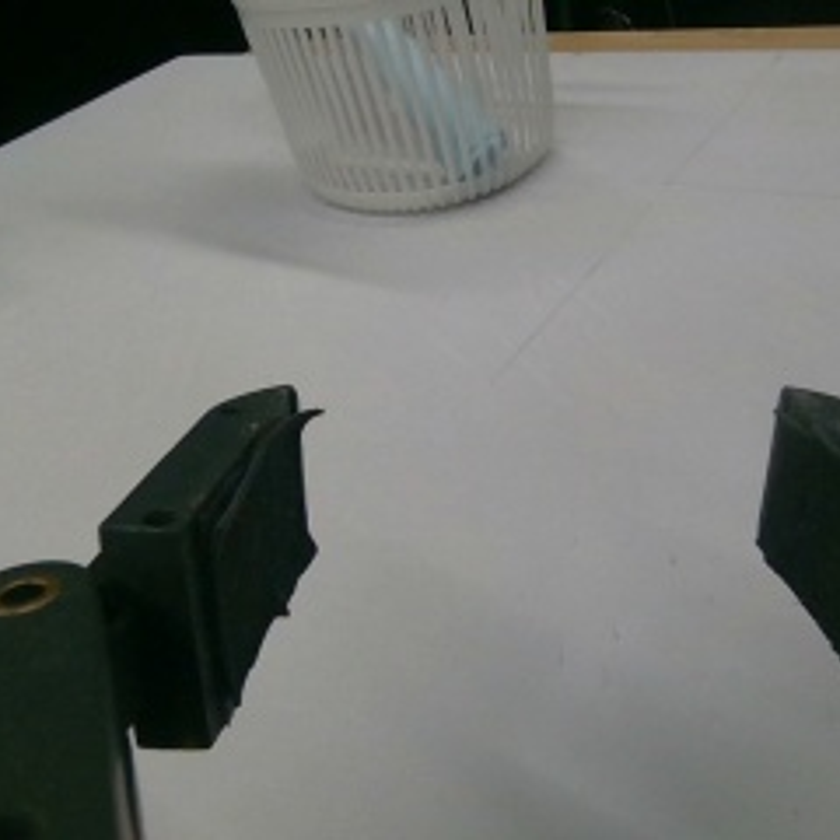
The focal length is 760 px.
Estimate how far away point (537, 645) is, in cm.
16.3
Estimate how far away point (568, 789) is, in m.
0.140
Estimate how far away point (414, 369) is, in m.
0.246
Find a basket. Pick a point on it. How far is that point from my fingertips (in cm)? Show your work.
Where the fingertips would meet: at (535, 464), depth ≈ 11.2 cm
Basket: at (407, 78), depth ≈ 29.4 cm
Forward = object depth - fingertip depth = 29.4 - 11.2 = 18.2 cm
Right of the fingertips ≈ -3.5 cm
Down from the fingertips ≈ -13.9 cm
Total distance = √(forward² + right² + down²) = √(18.2² + (-3.5)² + (-13.9)²) = 23.2 cm
